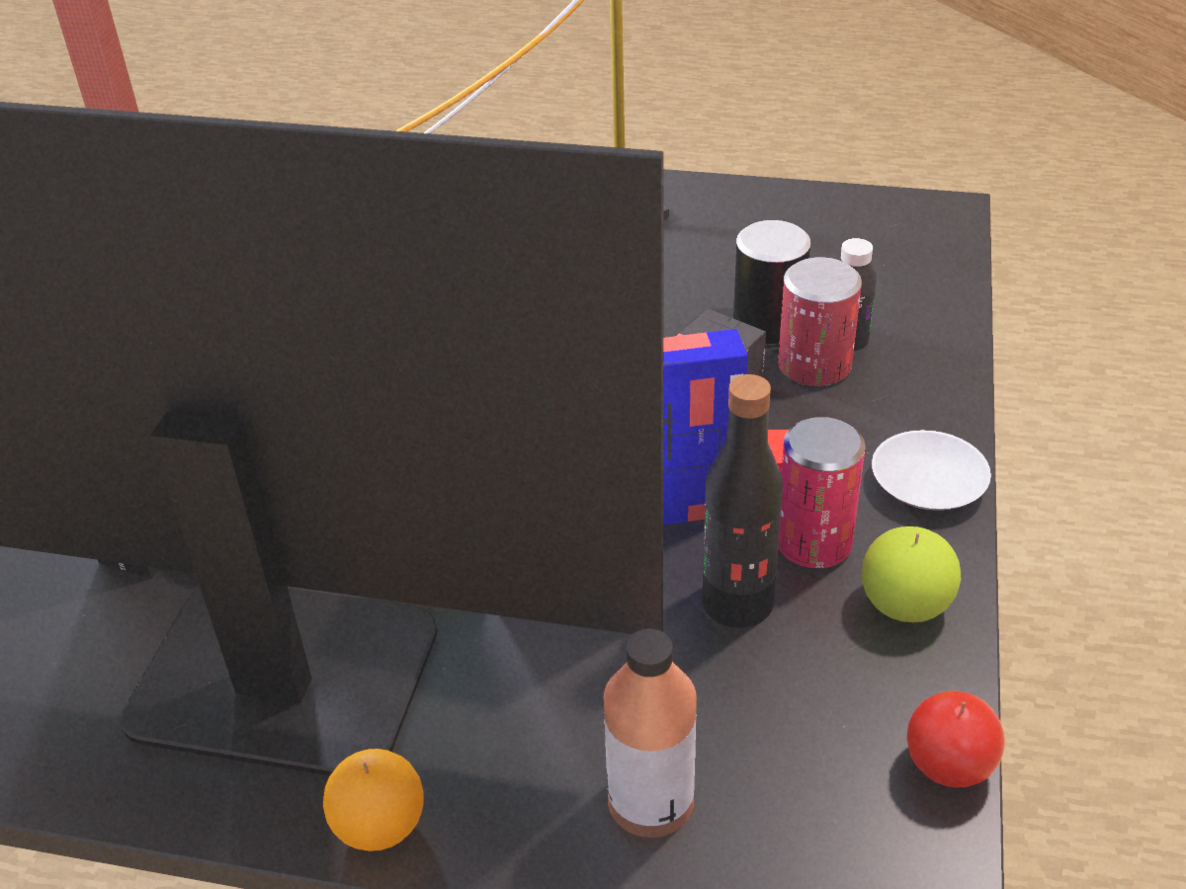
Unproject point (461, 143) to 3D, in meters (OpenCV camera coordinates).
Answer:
(-0.071, -0.161, 0.722)

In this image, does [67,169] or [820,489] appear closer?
[67,169]

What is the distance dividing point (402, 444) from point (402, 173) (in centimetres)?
20.5

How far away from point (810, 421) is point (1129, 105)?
2.857 meters

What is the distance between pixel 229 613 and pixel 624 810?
324mm

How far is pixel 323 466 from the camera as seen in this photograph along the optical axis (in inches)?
35.86

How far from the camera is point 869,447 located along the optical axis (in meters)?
1.273

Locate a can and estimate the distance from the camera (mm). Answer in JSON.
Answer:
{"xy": [818, 321], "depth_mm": 1288}

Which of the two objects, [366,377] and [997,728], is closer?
[366,377]

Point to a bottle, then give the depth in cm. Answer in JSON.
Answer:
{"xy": [650, 739], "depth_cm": 89.0}

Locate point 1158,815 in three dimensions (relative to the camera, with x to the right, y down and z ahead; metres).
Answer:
(0.818, 0.536, 1.945)

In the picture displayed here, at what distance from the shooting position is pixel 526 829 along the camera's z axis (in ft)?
3.200

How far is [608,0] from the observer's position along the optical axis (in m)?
4.158

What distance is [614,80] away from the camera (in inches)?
57.70

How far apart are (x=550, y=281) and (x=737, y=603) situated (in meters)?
0.416

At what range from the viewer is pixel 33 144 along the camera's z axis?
78.3cm

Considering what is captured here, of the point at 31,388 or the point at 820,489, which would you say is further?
the point at 820,489

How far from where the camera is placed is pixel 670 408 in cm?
111.6

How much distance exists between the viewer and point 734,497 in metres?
1.020
